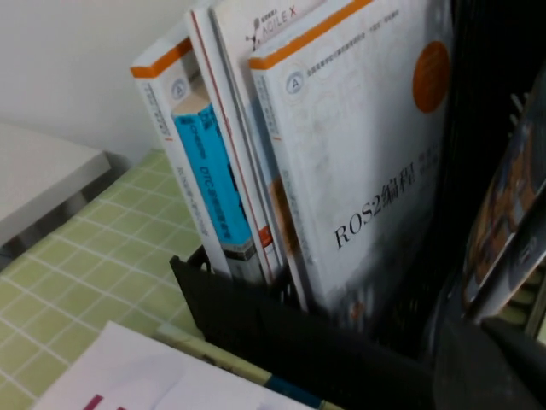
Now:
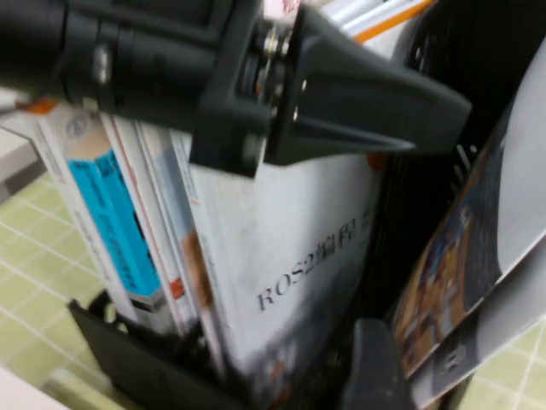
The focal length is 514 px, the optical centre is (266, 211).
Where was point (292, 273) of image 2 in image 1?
[362, 213]
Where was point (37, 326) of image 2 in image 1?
[132, 302]
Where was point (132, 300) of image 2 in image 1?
[226, 251]
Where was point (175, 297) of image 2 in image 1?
[263, 246]
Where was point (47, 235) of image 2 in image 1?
[130, 228]
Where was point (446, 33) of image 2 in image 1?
out of view
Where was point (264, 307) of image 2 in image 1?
[340, 245]
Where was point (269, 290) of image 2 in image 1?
[343, 228]
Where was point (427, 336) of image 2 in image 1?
[502, 234]
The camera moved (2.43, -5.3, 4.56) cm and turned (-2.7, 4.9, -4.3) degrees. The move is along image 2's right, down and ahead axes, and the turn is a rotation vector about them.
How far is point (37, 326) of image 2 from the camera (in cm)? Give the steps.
In image 1: (132, 302)
Lens distortion: small
Without the rotation = (132, 302) rotated by (2.7, -4.9, 4.3) degrees = (79, 267)
Parallax in y = 267 - 326 = -59 px
Pixels from centre = 267 - 211 = 56 px
Depth = (focal length * move down - pixels from centre * move ahead) / parallax = (514 * (-5.3) - 56 * 4.56) / (-59) = (-2724.2 - 255.36) / (-59) = -2979.56 / (-59) = 50.5 cm
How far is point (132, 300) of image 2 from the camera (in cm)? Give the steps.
In image 1: (226, 251)
Lens distortion: small
Without the rotation = (226, 251) rotated by (2.7, -4.9, 4.3) degrees = (180, 222)
Parallax in y = 222 - 300 = -78 px
Pixels from centre = 222 - 211 = 11 px
Depth = (focal length * move down - pixels from centre * move ahead) / parallax = (514 * (-5.3) - 11 * 4.56) / (-78) = (-2724.2 - 50.16) / (-78) = -2774.36 / (-78) = 35.6 cm
